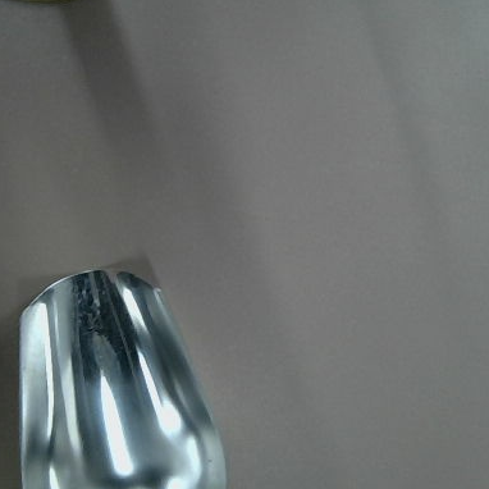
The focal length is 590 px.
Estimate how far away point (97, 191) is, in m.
0.304
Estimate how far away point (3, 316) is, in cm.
30.7
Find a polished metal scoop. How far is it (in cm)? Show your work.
Location: (123, 458)
Endpoints: (22, 426), (213, 423)
Size in pixels = √((213 - 22)² + (426 - 423)²) = 191 px
Actual size ≈ 9.2 cm
Distance from the camera = focal length × actual size / size in pixels = 590 × 9.2 / 191 = 28.4 cm
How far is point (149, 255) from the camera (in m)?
0.310
